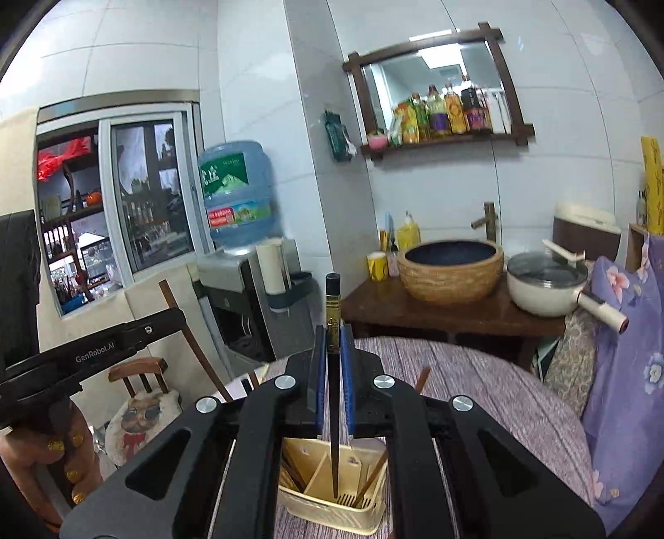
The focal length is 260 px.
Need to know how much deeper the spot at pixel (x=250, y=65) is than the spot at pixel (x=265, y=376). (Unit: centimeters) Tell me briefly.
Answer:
The spot at pixel (x=250, y=65) is 24.7 centimeters farther back.
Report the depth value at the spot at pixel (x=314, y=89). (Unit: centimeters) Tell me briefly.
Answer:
About 80.4 centimeters from the camera.
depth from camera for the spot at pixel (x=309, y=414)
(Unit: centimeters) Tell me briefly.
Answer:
I'd say 6.5 centimeters.
